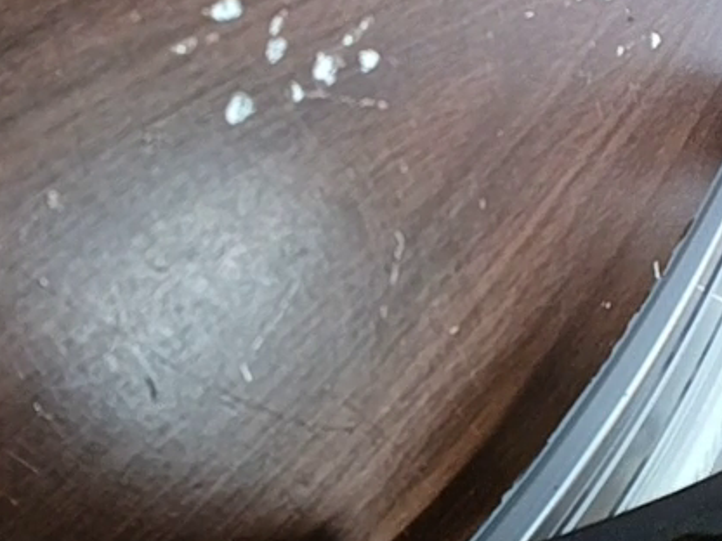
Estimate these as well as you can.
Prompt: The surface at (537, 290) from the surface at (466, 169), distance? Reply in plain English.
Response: The vector from the surface at (537, 290) to the surface at (466, 169) has a length of 1.4 inches.

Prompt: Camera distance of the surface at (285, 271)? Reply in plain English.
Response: The distance from the camera to the surface at (285, 271) comes out to 3.2 inches.

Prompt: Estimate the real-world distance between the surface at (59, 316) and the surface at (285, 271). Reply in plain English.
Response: The distance of the surface at (59, 316) from the surface at (285, 271) is about 1.2 inches.

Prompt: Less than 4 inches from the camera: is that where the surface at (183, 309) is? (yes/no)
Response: Yes

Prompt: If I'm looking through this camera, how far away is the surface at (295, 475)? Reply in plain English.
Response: In this image, the depth of the surface at (295, 475) is roughly 3.4 inches.

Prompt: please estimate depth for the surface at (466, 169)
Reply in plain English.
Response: The distance between the lens and the surface at (466, 169) is 4.0 inches.

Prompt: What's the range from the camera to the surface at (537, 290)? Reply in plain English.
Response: The picture puts the surface at (537, 290) at a depth of 4.8 inches.

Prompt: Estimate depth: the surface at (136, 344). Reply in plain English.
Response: From where the picture was taken, the surface at (136, 344) is about 2.7 inches away.

